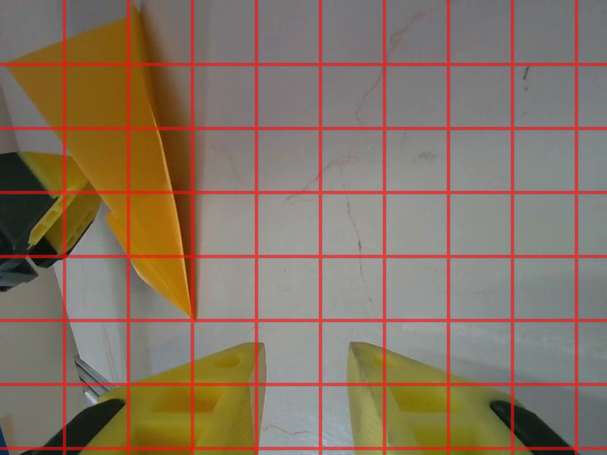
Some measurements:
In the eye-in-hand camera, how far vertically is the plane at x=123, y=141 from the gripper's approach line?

up by 1.6 centimetres

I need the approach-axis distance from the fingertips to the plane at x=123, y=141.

16.2 centimetres

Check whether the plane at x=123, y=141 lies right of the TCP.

no

